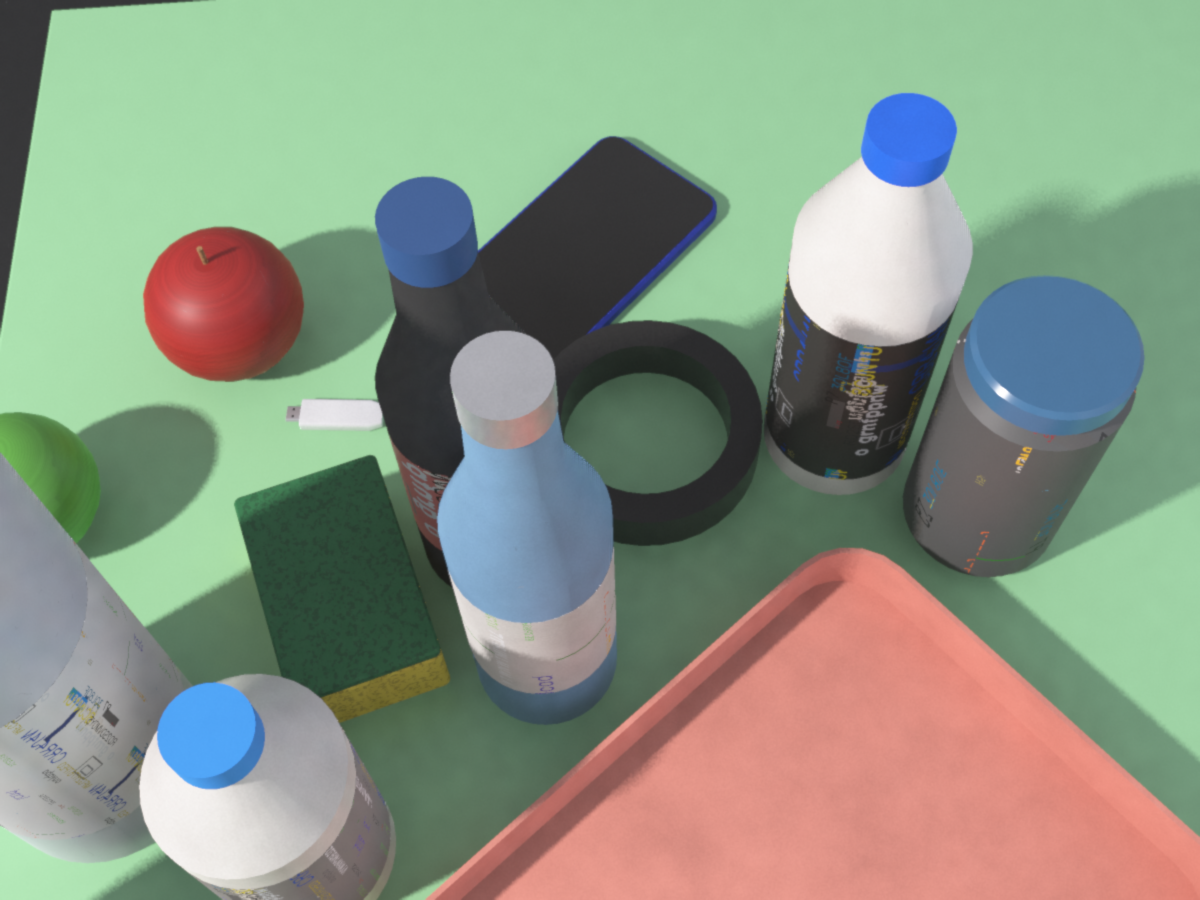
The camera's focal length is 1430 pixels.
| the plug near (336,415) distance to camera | 66 cm |
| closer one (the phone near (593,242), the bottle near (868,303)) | the bottle |
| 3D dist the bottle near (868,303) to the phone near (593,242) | 22 cm |
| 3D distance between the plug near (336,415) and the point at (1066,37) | 44 cm |
